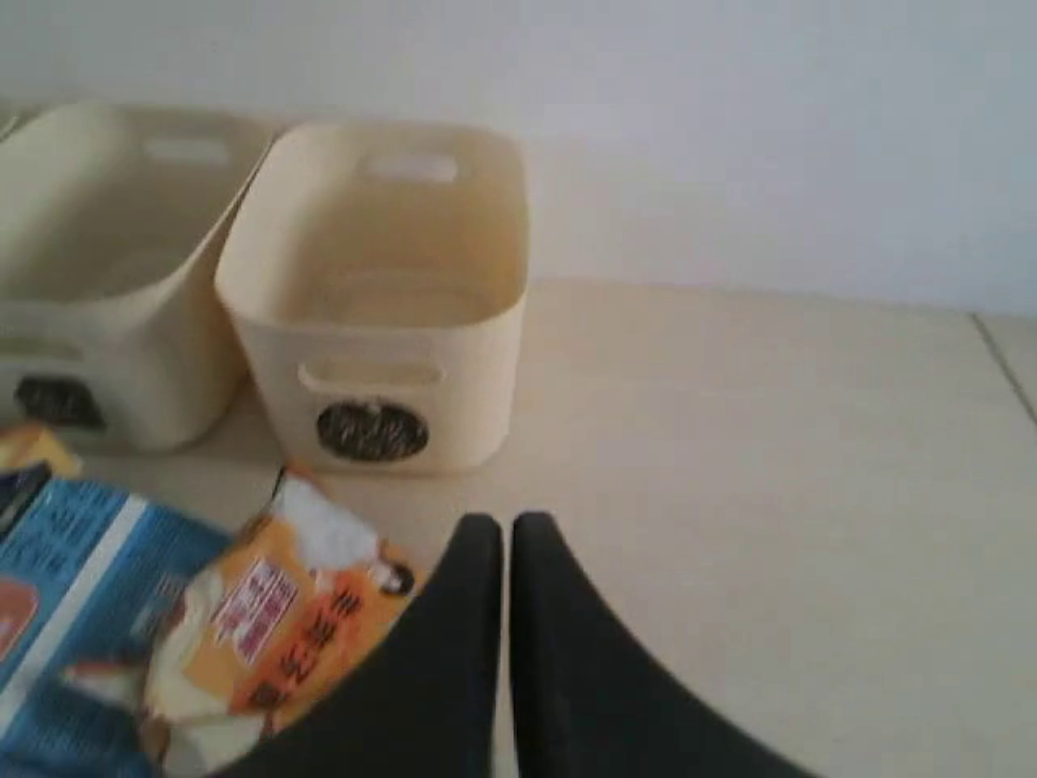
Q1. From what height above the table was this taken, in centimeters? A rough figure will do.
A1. 41

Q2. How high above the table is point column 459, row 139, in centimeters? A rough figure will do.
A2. 13

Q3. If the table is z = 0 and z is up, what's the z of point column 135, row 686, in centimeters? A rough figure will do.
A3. 7

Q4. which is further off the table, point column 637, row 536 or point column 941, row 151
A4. point column 941, row 151

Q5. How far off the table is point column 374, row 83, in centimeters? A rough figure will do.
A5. 17

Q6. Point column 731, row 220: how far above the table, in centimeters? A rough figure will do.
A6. 8

